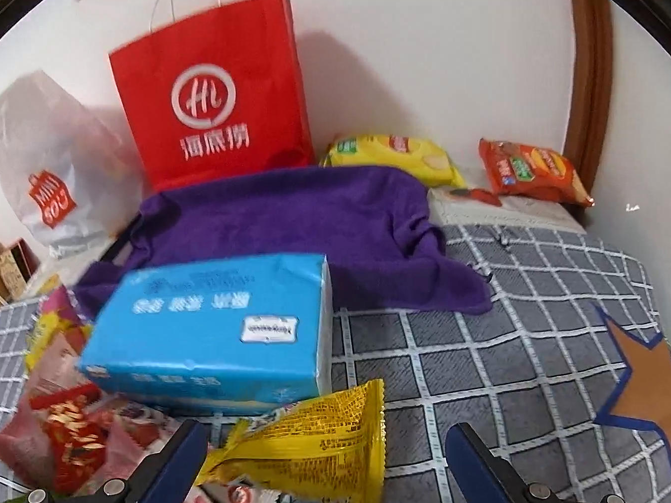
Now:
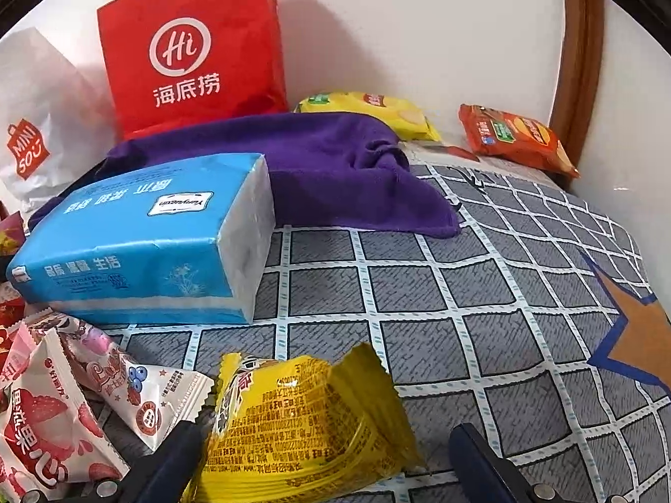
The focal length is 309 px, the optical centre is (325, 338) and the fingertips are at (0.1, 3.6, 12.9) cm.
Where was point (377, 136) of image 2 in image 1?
[414, 208]
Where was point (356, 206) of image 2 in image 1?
[403, 292]
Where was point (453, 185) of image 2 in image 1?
[483, 249]
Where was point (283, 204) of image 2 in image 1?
[339, 290]
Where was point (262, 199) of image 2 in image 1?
[328, 299]
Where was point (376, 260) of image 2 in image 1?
[425, 346]
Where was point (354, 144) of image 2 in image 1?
[387, 202]
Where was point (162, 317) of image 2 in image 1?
[250, 411]
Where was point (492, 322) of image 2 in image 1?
[518, 398]
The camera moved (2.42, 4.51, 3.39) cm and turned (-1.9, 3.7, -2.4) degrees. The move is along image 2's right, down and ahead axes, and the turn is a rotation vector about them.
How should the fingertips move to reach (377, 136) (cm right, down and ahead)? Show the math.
Same point in image 1: (414, 208)
Lens distortion: too large to triangulate
Depth by eye ~ 24.8 cm
Right of the camera ~ 4.9 cm
Down from the camera ~ -19.4 cm
From the fingertips = (right, down, depth) - fingertips = (4.9, -19.4, 24.8) - (0.1, 3.6, 12.9) = (4.8, -23.0, 11.9) cm
If I closed now, would that point be between the fingertips? no
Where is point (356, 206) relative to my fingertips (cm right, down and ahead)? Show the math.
Same point in image 1: (403, 292)
Lens distortion: too large to triangulate
Depth by eye ~ 17.9 cm
Right of the camera ~ 1.9 cm
Down from the camera ~ -8.2 cm
From the fingertips = (right, down, depth) - fingertips = (1.9, -8.2, 17.9) - (0.1, 3.6, 12.9) = (1.8, -11.8, 5.0) cm
If I closed now, would that point be between the fingertips? no
